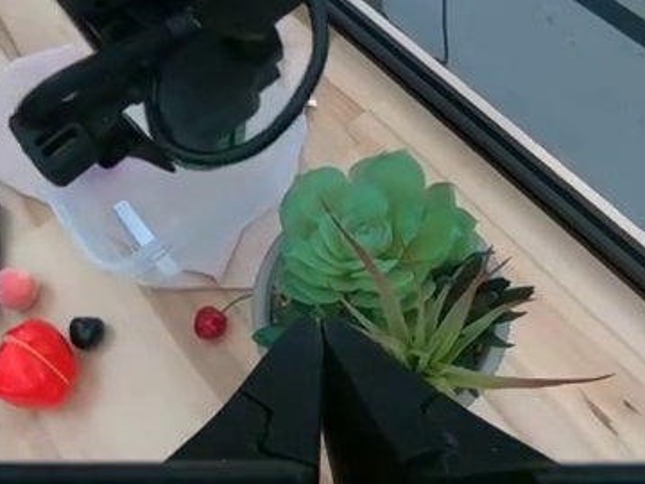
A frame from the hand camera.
Q: Does `assert z(the spiky green succulent at 391,264) <= z(the small matte pink ball at 17,285)` pass, with z the distance along the camera's optical axis?
A: Yes.
Q: If a laser pointer held at the shiny red strawberry-shaped toy at 33,363 put its dot on the spiky green succulent at 391,264, in which direction across the image was it shining, left or right?
A: Right.
Q: To put the small matte pink ball at 17,285 on the opposite side of the spiky green succulent at 391,264 in the camera's view, should it be moved left or right?
A: Right.
Q: If a ripple spread out evenly in all directions from the camera, which object would it pass second, the spiky green succulent at 391,264 or the small matte pink ball at 17,285?
A: The small matte pink ball.
